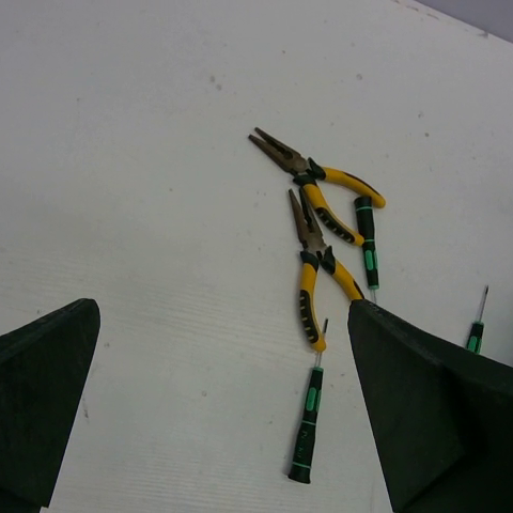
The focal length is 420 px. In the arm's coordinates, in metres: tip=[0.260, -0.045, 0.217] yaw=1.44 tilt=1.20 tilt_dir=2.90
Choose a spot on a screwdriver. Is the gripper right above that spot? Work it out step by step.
Screwdriver: pixel (301, 464)
Where the gripper would land: (161, 355)
Error right in the picture ≈ 0.121 m
Error up in the picture ≈ -0.089 m
Picture right, in the arm's axes = (cos(yaw), sin(yaw)) = (cos(1.44), sin(1.44)) = (0.130, 0.991)
Picture up, in the arm's axes = (-sin(yaw), cos(yaw)) = (-0.991, 0.130)
Move = error right · picture right + error up · picture up = 0.121 · (0.130, 0.991) + (-0.089) · (-0.991, 0.130) = (0.104, 0.108) m
Target = tip + move = (0.260, -0.045) + (0.104, 0.108) = (0.364, 0.063) m
Distance to move = √(0.104² + 0.108²) = 0.150 m
Lined up (within 0.02 m)? 0.150 ≥ 0.02, so no
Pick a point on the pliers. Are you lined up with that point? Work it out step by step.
Pliers: pixel (306, 171)
Where the gripper would land: (161, 355)
Error right in the picture ≈ 0.137 m
Error up in the picture ≈ 0.187 m
Picture right, in the arm's axes = (cos(yaw), sin(yaw)) = (cos(1.44), sin(1.44)) = (0.130, 0.991)
Picture up, in the arm's axes = (-sin(yaw), cos(yaw)) = (-0.991, 0.130)
Move = error right · picture right + error up · picture up = 0.137 · (0.130, 0.991) + 0.187 · (-0.991, 0.130) = (-0.168, 0.160) m
Target = tip + move = (0.260, -0.045) + (-0.168, 0.160) = (0.092, 0.115) m
Distance to move = √((-0.168)² + 0.160²) = 0.232 m
Lined up (within 0.02 m)? 0.232 ≥ 0.02, so no
